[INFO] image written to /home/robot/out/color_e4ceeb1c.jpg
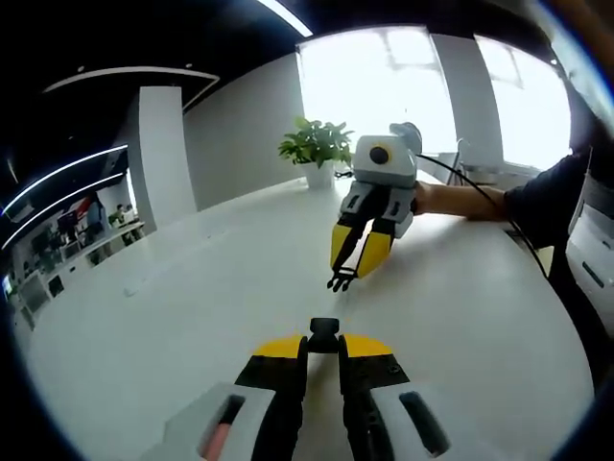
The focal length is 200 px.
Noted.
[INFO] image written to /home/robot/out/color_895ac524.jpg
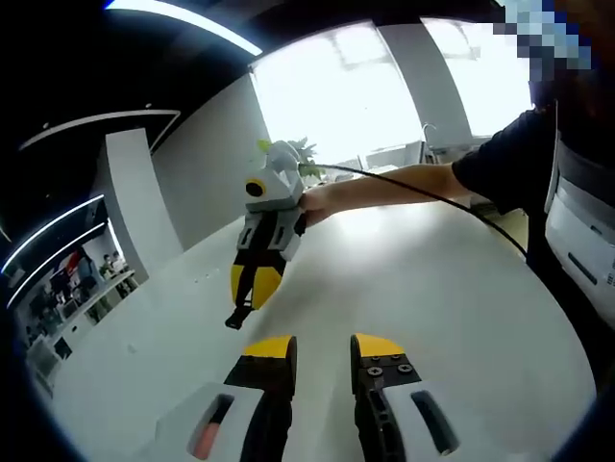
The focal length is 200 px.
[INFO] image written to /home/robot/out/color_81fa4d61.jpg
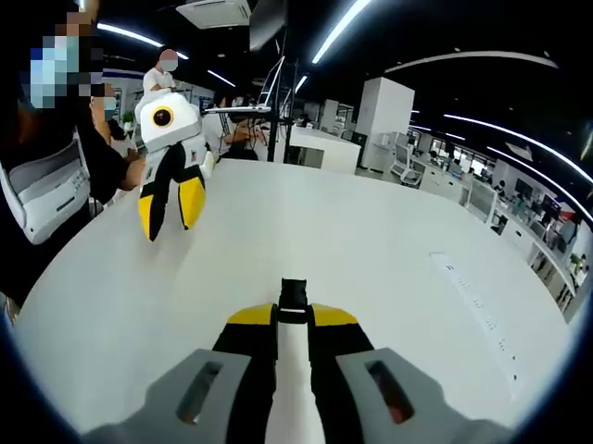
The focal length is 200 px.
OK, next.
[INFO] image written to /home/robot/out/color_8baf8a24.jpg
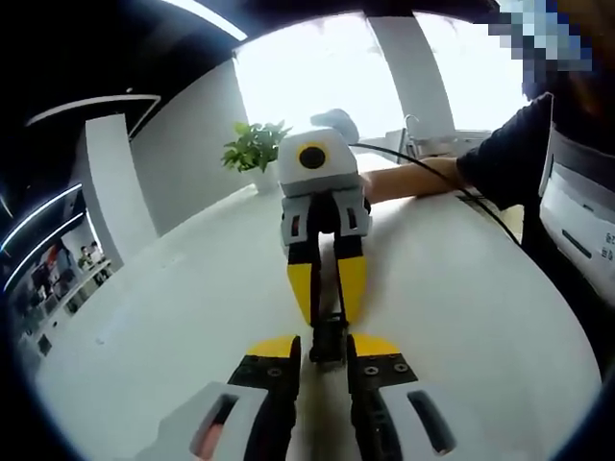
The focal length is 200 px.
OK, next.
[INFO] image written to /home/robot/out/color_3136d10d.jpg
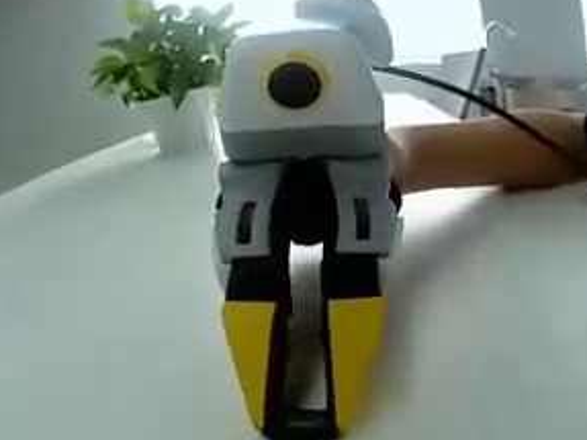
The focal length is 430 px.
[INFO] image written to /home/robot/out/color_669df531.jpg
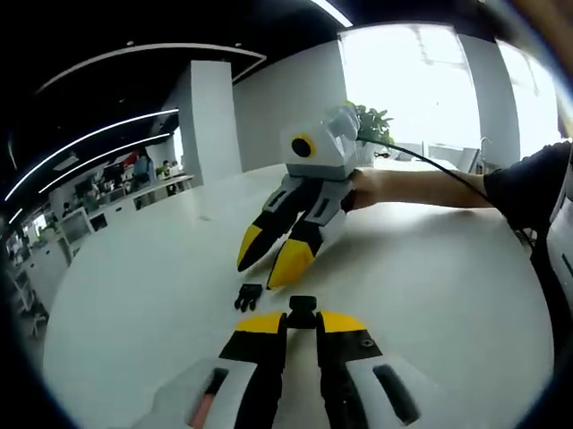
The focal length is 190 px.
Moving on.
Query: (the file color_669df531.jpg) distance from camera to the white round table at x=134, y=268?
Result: The depth at the white round table at x=134, y=268 is 0.227 meters.
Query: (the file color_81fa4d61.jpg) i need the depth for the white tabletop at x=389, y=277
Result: Looking through the camera, the white tabletop at x=389, y=277 is about 0.215 meters away.
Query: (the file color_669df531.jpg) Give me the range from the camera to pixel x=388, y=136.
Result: The estimated depth of pixel x=388, y=136 from the camera is 0.856 meters.
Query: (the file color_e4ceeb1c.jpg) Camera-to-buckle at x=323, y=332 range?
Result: From the lens, the buckle at x=323, y=332 is about 0.129 meters away.
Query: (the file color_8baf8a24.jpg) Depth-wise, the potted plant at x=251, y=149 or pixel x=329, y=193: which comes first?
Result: Of the potted plant at x=251, y=149 and pixel x=329, y=193, the lower depth value goes to pixel x=329, y=193.
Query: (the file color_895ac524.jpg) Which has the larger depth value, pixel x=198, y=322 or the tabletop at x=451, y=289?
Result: In terms of distance to the camera, between pixel x=198, y=322 and the tabletop at x=451, y=289 the larger belongs to pixel x=198, y=322.
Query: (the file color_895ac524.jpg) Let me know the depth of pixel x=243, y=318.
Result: Looking through the camera, pixel x=243, y=318 is about 0.205 meters away.
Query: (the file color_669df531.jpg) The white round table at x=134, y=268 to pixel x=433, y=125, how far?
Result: distance from the white round table at x=134, y=268 to pixel x=433, y=125 is roughly 2.585 meters
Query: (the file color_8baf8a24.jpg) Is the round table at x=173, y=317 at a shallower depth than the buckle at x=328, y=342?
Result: no
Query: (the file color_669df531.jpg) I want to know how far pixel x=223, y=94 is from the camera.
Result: Seen from the camera, pixel x=223, y=94 lies at a depth of 2.126 meters.
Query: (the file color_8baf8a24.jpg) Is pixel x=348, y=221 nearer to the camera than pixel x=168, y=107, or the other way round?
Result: Between pixel x=348, y=221 and pixel x=168, y=107, the nearer to the camera turns out to be pixel x=348, y=221.
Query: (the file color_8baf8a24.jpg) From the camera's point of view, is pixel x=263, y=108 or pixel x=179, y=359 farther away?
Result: Seen from the camera, of pixel x=179, y=359 and pixel x=263, y=108 the further one is pixel x=263, y=108.
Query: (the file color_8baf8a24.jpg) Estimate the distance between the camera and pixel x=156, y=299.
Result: The photo places pixel x=156, y=299 at a depth of 0.260 meters.
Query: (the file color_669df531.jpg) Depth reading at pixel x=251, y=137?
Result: The distance between the camera and pixel x=251, y=137 comes out to 3.138 meters.
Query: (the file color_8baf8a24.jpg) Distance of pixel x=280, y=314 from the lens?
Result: Pixel x=280, y=314 has a depth from the camera of 0.179 meters.
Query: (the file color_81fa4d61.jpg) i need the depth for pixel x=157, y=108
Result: Relative to the camera, pixel x=157, y=108 sits at a depth of 0.156 meters.
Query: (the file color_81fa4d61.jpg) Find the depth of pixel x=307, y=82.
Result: From where the picture was taken, pixel x=307, y=82 is about 4.419 meters away.
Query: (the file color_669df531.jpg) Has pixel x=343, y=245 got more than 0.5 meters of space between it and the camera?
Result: no
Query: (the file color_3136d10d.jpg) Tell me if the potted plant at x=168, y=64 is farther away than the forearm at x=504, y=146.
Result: yes
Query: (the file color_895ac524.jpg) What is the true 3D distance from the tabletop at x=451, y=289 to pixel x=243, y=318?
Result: Taking depth into account, the tabletop at x=451, y=289 and pixel x=243, y=318 are 0.228 meters apart.
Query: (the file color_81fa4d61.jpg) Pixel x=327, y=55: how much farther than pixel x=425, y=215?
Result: Taking pixel x=425, y=215 as the reference, pixel x=327, y=55 is farther away by 2.799 meters.
